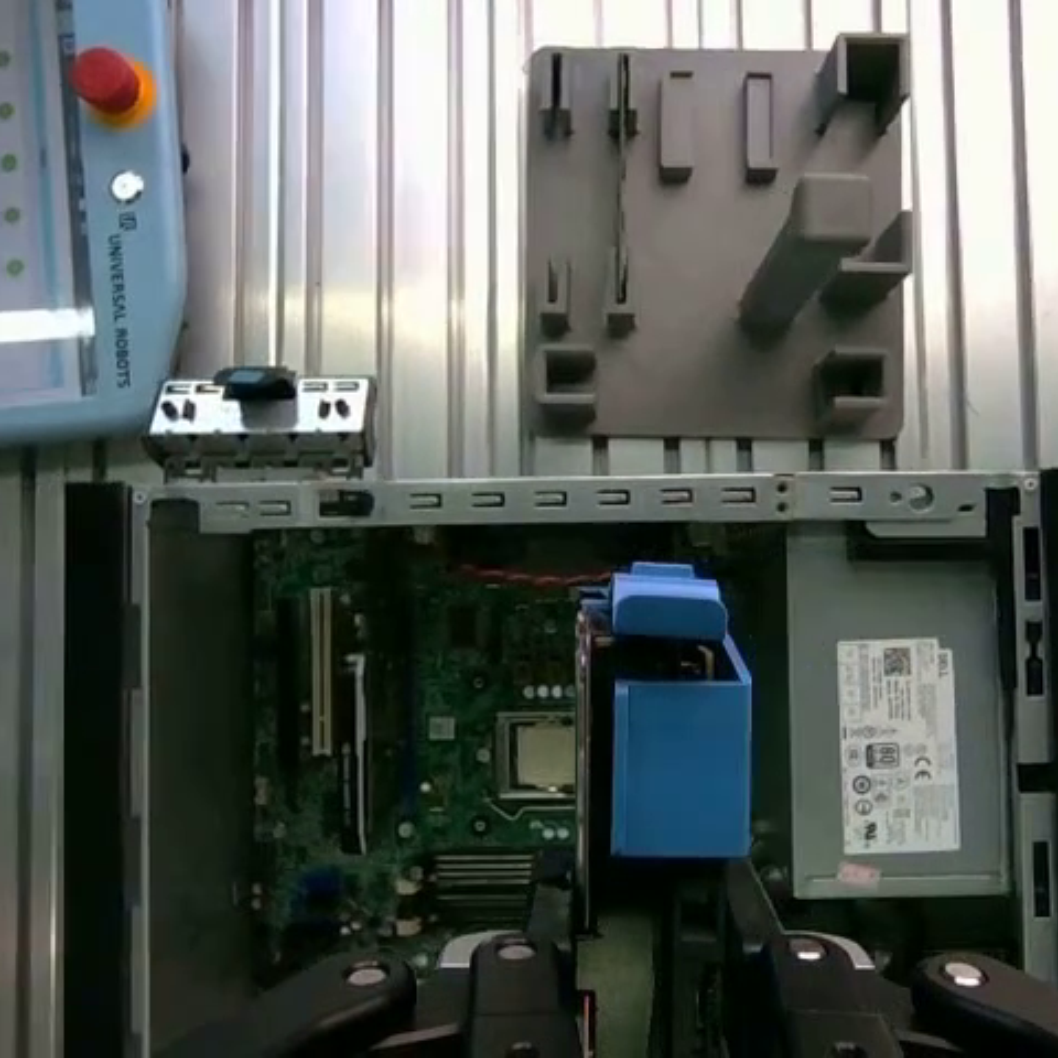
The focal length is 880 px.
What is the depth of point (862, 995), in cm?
10.1
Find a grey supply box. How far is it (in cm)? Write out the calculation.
Position in the image: (717, 225)
Edge pixels: (718, 51), (718, 437)
Size in the image = 437 - 51 = 386 px
Physical size ≈ 21.5 cm
Depth = focal length * physical size / size in the image = 880 * 21.5 / 386 = 49.0 cm
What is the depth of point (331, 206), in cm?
48.7
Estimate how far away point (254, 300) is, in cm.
48.5
